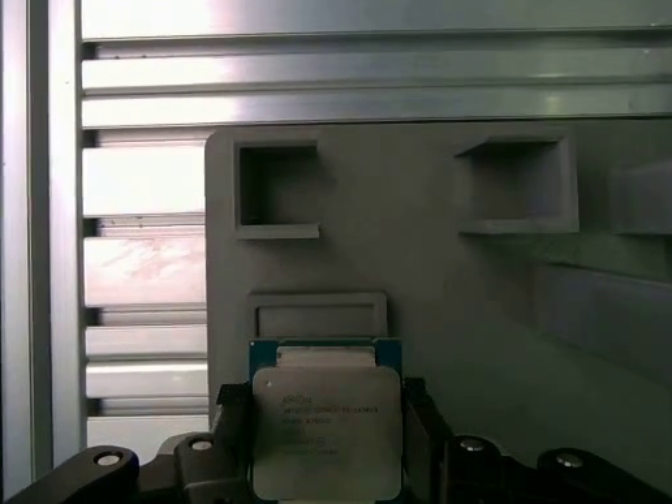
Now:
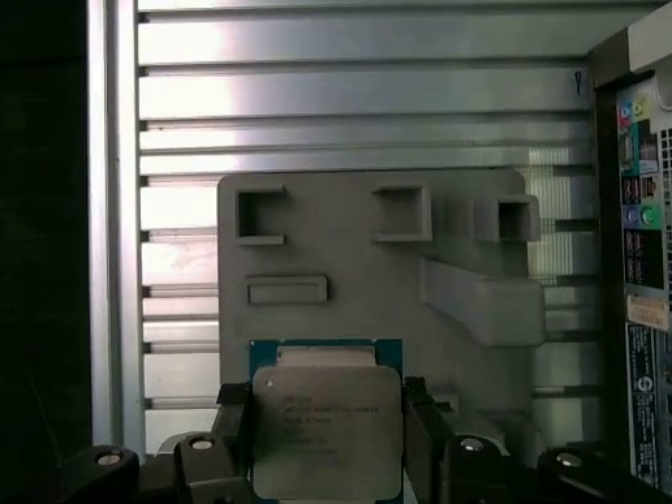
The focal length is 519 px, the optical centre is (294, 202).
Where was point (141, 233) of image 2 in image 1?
[84, 222]
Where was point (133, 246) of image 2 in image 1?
[70, 242]
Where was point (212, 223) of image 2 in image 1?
[198, 206]
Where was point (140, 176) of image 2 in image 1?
[82, 130]
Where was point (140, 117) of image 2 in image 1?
[83, 38]
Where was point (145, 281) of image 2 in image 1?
[89, 299]
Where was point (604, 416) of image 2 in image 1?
out of view
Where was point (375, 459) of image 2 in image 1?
moved
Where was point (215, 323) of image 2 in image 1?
[198, 365]
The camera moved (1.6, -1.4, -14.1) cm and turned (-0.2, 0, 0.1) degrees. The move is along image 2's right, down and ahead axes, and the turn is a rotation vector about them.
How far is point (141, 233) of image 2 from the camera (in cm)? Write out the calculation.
In image 1: (84, 222)
Lens distortion: small
With the camera's turn undone = (84, 222) rotated by (0.2, 0, -0.1) degrees = (84, 221)
Parallax in x = 84 − 141 = -57 px
Pixels from centre = 84 − 294 = -210 px
Depth = (focal length × move right − pixels from centre × move ahead) ÷ parallax = (519 × 1.6 − (-210) × (-14.1)) ÷ (-57) = (830.4 − 2961) ÷ (-57) = -2130.6 ÷ (-57) = 37.4 cm
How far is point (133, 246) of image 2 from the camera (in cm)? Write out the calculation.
In image 1: (70, 242)
Lens distortion: small
With the camera's turn undone = (70, 242) rotated by (0.2, 0, -0.1) degrees = (70, 241)
Parallax in x = 70 − 133 = -63 px
Pixels from centre = 70 − 294 = -224 px
Depth = (focal length × move right − pixels from centre × move ahead) ÷ parallax = (519 × 1.6 − (-224) × (-14.1)) ÷ (-63) = (830.4 − 3158.4) ÷ (-63) = -2328 ÷ (-63) = 37.0 cm
